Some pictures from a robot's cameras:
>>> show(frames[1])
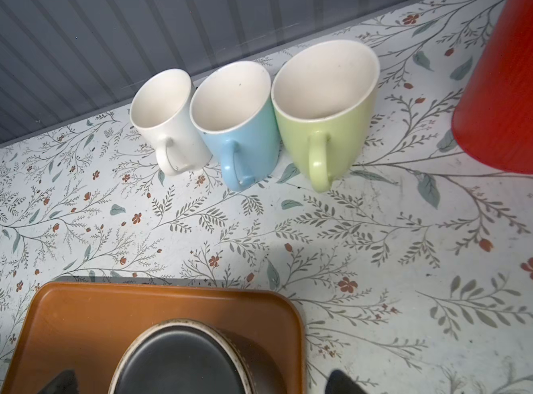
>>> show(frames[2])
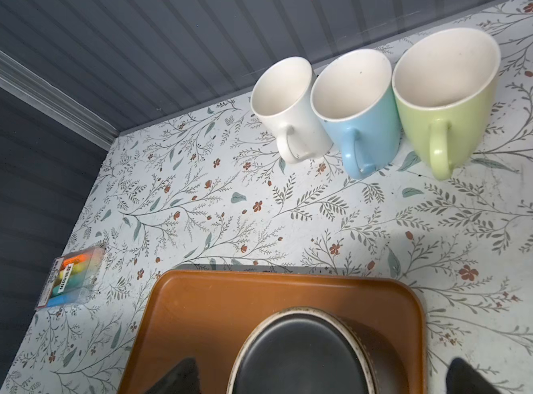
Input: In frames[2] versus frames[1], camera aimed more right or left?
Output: left
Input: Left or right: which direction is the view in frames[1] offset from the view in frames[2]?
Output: right
